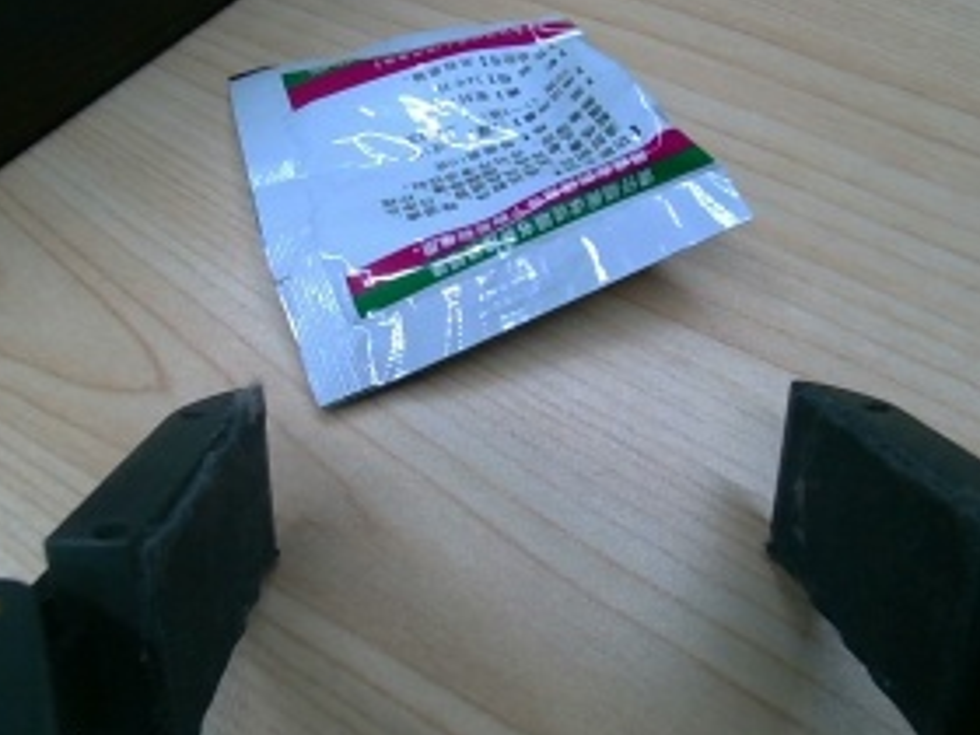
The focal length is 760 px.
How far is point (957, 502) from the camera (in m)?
0.063
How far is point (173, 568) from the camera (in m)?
0.063
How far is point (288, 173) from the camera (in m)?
0.131
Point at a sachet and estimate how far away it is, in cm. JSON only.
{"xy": [474, 169], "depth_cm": 12.5}
